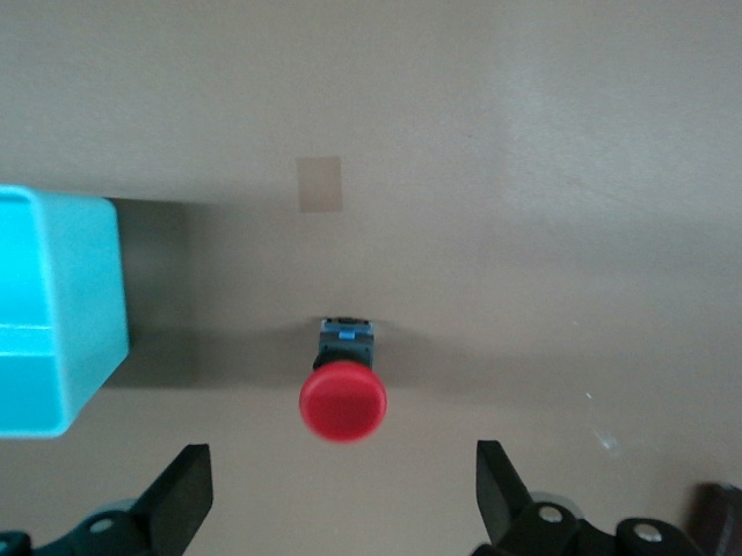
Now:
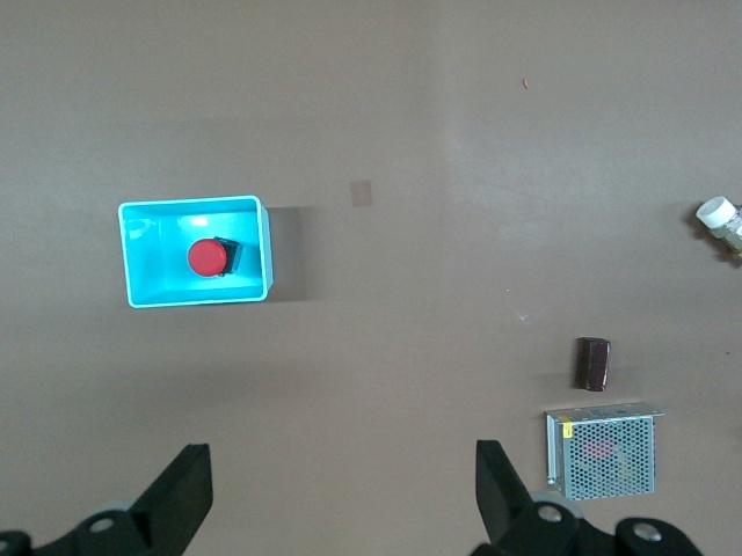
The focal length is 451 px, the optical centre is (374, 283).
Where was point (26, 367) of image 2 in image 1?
out of view
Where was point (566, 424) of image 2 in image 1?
out of view
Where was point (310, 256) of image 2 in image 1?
[205, 306]
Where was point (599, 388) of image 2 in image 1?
out of view
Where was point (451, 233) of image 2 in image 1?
[498, 282]
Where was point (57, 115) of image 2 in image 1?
out of view
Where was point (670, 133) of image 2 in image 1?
out of view
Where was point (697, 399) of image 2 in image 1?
out of view
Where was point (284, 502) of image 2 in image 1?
out of view
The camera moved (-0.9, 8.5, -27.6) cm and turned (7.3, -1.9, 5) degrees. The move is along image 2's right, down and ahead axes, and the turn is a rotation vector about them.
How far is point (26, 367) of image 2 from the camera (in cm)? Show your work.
Match in image 1: out of view, so can't triangulate
Estimated depth ≈ 53.2 cm
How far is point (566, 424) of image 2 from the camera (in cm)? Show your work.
Match in image 1: out of view, so can't triangulate
Estimated depth ≈ 52.7 cm
